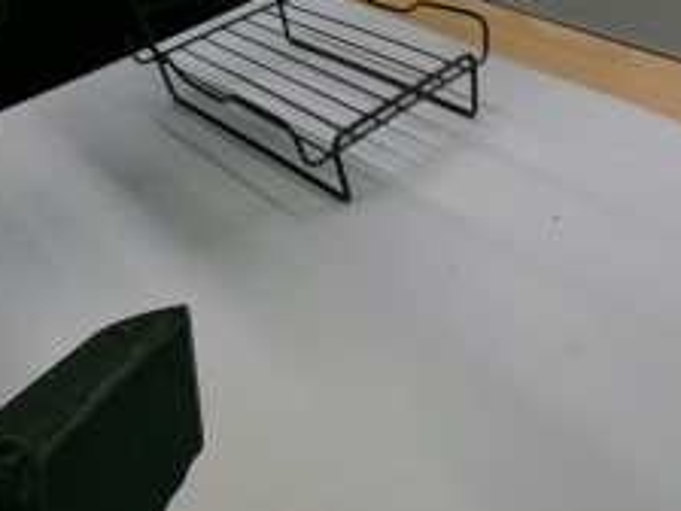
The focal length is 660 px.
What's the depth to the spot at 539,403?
25.4 centimetres

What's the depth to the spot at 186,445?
9.2 centimetres

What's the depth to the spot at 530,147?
38.1 centimetres

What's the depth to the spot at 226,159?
43.1 centimetres

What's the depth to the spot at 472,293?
30.5 centimetres

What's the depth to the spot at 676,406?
24.0 centimetres

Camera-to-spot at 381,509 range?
23.6 centimetres

